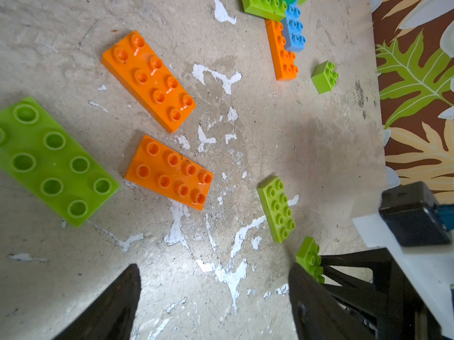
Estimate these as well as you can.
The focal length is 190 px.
Question: wrist cam says up or down from the gripper axis for the orange brick at [130, 60]?
Answer: Up

Question: Please report the left/right offset of the orange brick at [130, 60] from the gripper. A rough figure will do.
Answer: Left 58 mm

Question: Robot, how far forward along the gripper's pointing direction is the orange brick at [130, 60] from your fingertips? A rough figure will do.
Answer: Roughly 83 mm

